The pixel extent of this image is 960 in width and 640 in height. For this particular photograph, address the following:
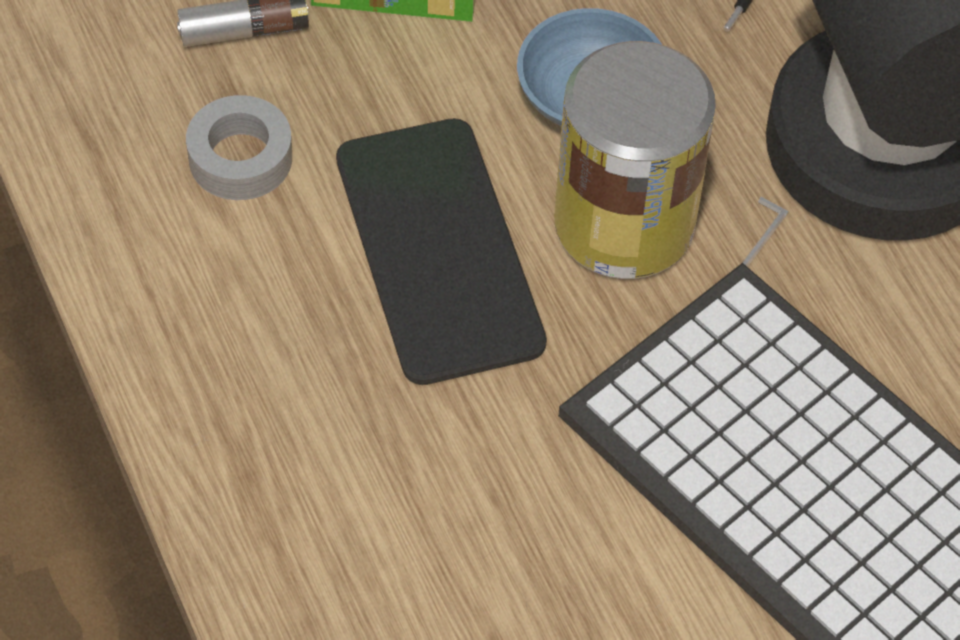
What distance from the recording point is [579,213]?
1.19 m

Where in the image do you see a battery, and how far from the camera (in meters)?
[240, 20], 1.289 meters

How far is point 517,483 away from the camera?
115.7cm

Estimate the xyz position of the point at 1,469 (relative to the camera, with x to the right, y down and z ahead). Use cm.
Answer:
(-44.7, 14.0, 220.8)

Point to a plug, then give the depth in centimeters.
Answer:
(738,10), 131.7 centimeters

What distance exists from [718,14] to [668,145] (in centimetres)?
21.3

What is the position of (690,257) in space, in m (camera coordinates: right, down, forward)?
(0.110, -0.033, 1.232)

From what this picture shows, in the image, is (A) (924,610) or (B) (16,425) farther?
(B) (16,425)

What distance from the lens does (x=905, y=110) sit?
1154 millimetres

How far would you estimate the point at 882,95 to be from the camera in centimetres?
113.8

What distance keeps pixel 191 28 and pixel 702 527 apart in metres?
0.40

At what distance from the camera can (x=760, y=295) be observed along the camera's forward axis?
1200mm

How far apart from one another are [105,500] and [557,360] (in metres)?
1.08

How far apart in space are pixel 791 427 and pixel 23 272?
1321 millimetres

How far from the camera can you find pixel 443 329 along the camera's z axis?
119.5 centimetres

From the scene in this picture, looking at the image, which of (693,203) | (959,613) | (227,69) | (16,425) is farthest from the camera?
(16,425)

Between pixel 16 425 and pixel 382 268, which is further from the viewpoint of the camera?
pixel 16 425

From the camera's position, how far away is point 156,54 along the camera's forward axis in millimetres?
1298

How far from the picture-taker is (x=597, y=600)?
1.12 m
